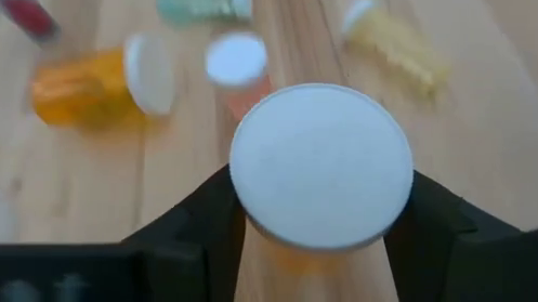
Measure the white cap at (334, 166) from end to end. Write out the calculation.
Real size ≈ 4.2 cm
Edges: (230, 166), (411, 166)
Size in the image = 411 - 230 = 181 px
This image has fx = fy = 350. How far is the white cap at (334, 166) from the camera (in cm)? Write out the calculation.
Depth = focal length × real size / size in the image = 350 × 4.2 / 181 = 8.1 cm
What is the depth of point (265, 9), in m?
0.251
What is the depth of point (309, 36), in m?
0.232
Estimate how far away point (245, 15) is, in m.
0.244
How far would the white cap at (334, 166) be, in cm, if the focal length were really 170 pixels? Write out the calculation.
Depth = focal length × real size / size in the image = 170 × 4.2 / 181 = 3.9 cm
